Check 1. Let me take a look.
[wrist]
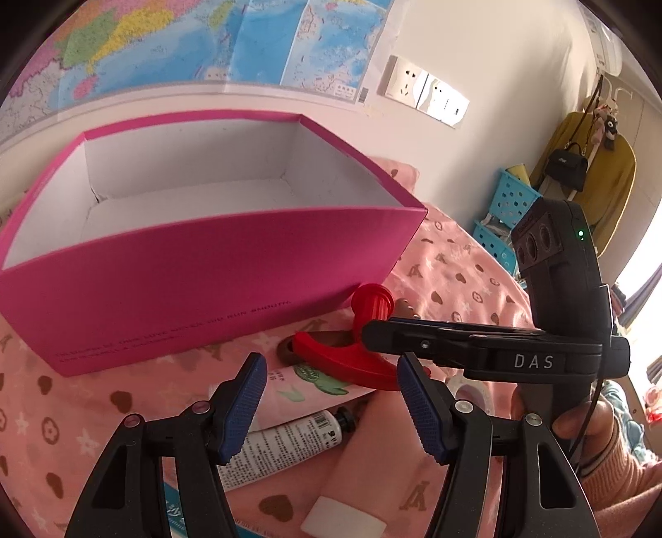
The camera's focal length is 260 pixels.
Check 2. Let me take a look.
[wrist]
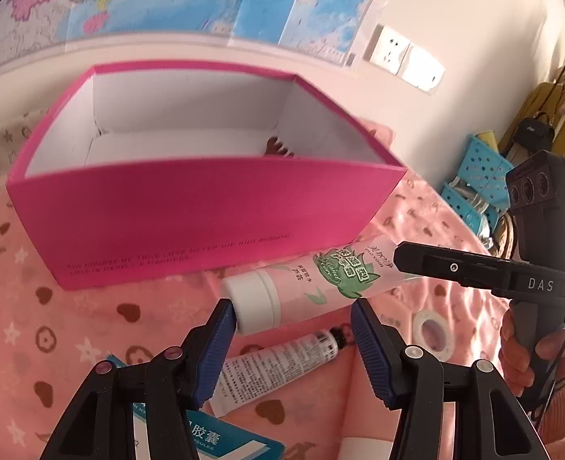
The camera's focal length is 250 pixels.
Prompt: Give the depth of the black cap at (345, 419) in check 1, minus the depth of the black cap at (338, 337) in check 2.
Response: -2.5cm

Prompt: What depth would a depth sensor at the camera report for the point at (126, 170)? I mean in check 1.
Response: 20.9cm

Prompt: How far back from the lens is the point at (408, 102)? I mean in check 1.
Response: 36.1cm

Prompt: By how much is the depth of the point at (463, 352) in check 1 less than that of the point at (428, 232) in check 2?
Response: 23.6cm

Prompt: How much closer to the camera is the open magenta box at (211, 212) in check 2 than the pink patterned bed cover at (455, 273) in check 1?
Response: 17.2cm

